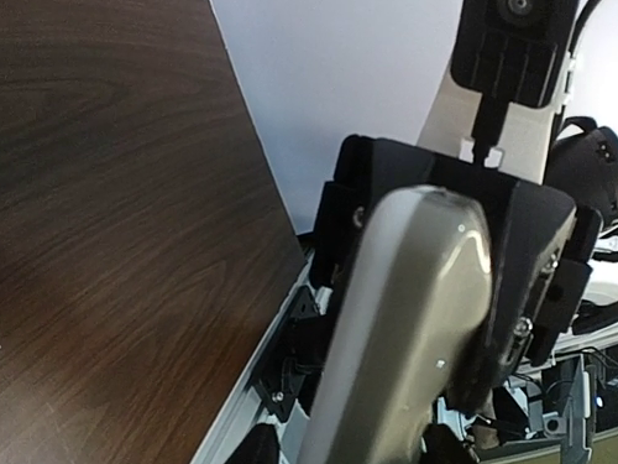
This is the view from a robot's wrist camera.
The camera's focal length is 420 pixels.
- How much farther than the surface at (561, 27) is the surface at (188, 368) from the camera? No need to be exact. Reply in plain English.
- Roughly 0.22m farther from the camera.
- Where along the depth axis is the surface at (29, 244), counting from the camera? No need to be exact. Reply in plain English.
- Depth: 0.21m.
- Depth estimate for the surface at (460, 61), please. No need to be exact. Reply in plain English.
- Looks like 0.12m.
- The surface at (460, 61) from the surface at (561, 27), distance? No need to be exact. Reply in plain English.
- approx 0.03m
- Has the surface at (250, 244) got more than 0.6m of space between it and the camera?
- No.
